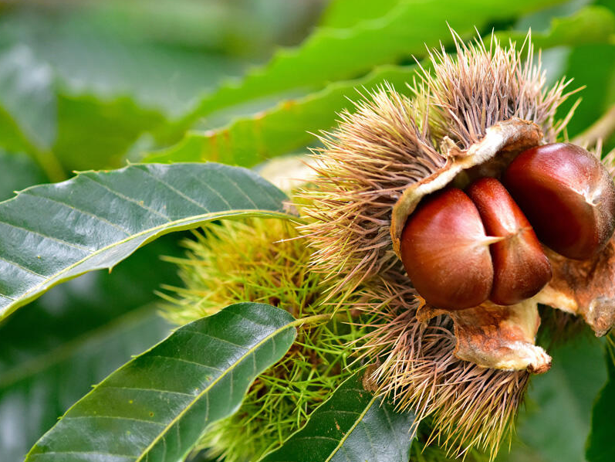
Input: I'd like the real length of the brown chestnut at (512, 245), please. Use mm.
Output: 24 mm
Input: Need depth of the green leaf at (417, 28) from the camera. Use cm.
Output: 23.0 cm
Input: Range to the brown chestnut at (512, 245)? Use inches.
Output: 6.2 in
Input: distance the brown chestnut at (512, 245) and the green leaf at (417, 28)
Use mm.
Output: 93 mm
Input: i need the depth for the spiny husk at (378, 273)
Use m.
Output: 0.169 m
